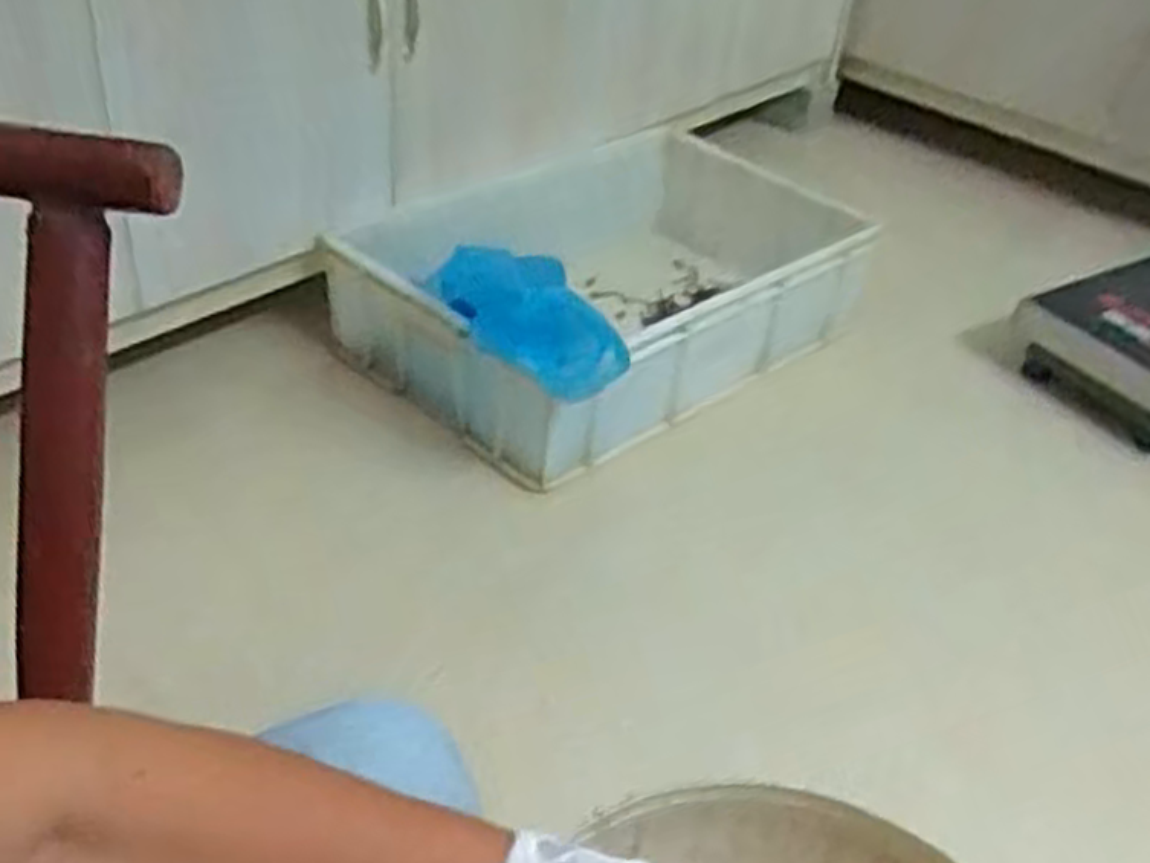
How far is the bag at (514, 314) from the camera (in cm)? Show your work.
Edge pixels: (466, 245), (596, 394)
True size ≈ 22.3 cm
Size in the image = √((596 - 466)² + (394 - 245)²) = 198 px
Focal length ≈ 1120 px
Depth = focal length · true size / size in the image = 1120 · 22.3 / 198 = 126.1 cm
